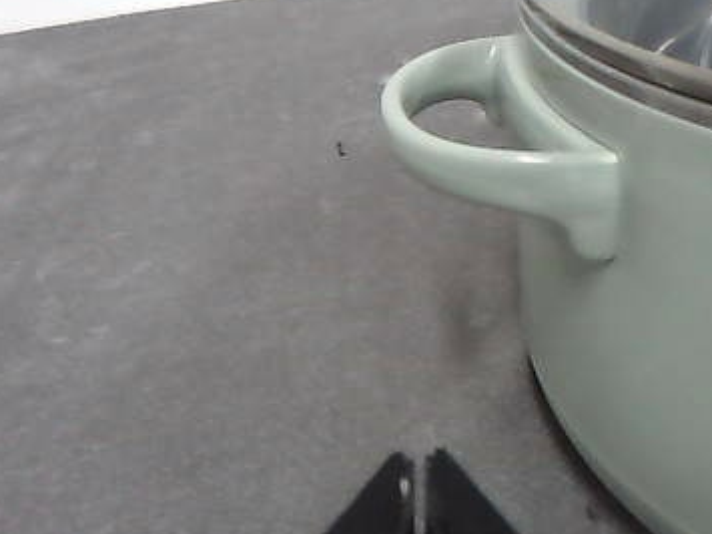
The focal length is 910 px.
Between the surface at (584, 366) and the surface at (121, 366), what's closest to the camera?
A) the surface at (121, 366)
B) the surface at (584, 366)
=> B)
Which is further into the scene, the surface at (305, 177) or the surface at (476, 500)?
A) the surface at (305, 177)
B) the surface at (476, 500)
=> A)
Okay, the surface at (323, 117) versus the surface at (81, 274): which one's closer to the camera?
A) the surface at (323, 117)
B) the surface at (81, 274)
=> B)
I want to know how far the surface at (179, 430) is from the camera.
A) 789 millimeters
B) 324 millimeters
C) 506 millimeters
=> B)
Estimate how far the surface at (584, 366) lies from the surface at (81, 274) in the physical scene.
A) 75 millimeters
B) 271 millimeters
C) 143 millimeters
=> B)
